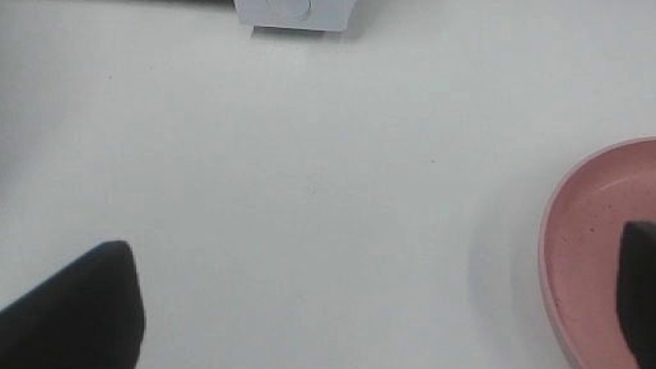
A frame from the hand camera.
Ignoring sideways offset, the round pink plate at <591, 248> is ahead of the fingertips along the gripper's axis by 0.231 m.
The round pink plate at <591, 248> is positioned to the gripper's right.
